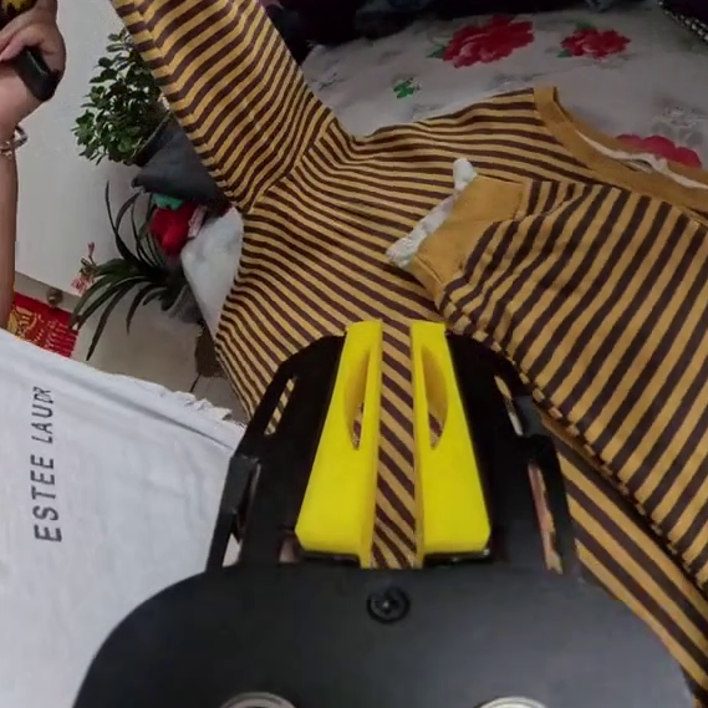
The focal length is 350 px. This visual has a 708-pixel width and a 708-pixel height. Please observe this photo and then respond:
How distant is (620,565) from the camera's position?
0.11 meters

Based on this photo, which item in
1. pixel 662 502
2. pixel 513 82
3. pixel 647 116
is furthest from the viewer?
pixel 513 82

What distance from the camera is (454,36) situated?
12.32 inches

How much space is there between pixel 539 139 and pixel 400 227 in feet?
0.42

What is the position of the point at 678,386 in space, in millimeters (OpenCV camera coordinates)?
(144, 17, 114)

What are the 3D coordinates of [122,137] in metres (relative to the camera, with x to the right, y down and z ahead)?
(-0.531, -0.472, 0.593)

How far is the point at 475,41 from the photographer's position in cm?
28.8

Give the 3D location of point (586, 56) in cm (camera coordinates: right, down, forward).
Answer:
(20.7, -26.6, 19.6)

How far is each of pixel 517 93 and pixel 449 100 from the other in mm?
94

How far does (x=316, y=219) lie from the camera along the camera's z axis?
12.30 inches

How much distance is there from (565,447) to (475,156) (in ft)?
0.71

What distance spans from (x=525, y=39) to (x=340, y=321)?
358mm

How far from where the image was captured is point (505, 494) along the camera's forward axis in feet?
0.21

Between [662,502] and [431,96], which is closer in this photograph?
[662,502]

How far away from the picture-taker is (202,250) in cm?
50.6

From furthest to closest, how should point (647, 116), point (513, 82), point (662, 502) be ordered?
point (513, 82) > point (647, 116) > point (662, 502)

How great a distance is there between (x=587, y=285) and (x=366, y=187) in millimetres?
209

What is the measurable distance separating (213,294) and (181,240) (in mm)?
194

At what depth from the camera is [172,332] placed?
1.29 m

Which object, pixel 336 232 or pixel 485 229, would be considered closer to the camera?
pixel 485 229

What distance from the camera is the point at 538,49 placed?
0.761 ft

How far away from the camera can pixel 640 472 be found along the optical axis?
119 millimetres
